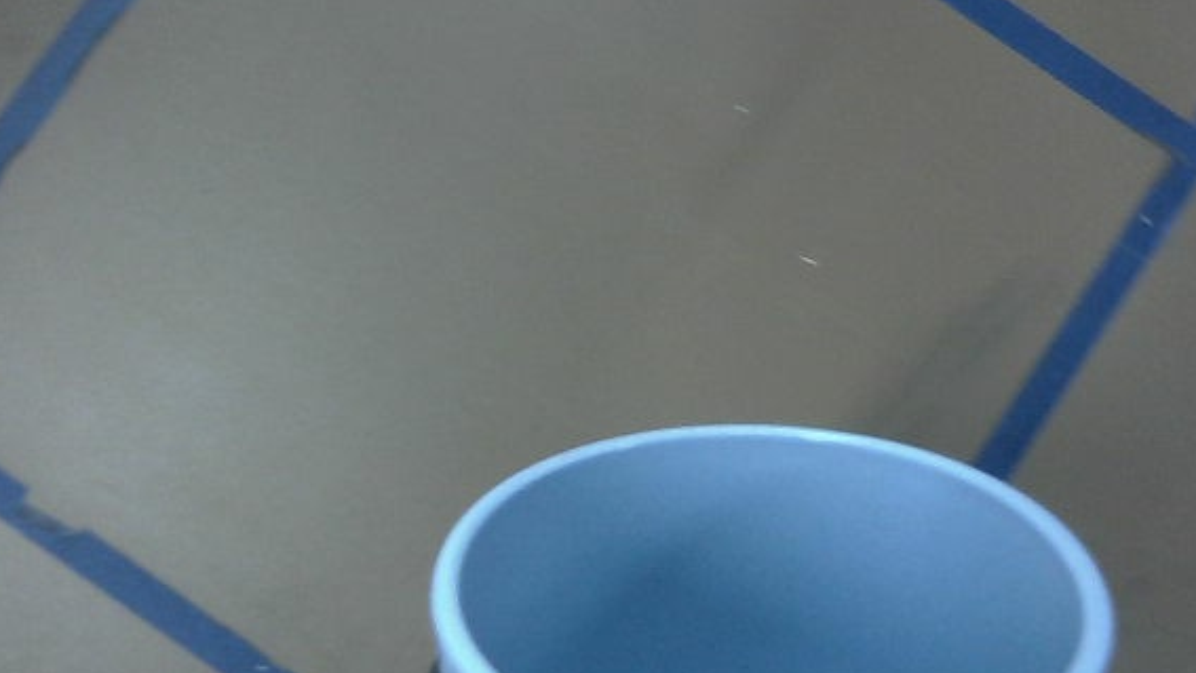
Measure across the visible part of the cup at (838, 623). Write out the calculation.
Real span ≈ 8.9 cm
Endpoints: (435, 623), (1112, 623)
Apparent span = 1112 - 435 = 677 px
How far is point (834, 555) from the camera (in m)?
0.154
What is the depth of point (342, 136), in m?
0.243
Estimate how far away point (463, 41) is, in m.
0.246
